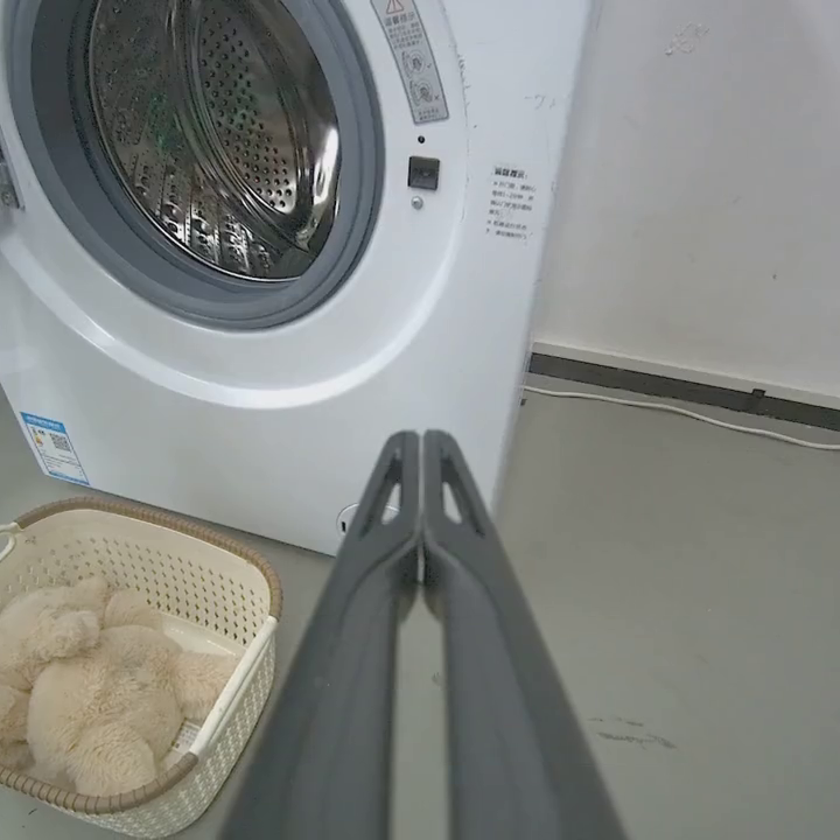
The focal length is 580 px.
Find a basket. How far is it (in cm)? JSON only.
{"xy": [81, 538], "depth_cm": 59.8}
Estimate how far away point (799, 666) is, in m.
0.630
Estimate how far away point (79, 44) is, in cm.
49.8
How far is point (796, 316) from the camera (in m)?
0.883
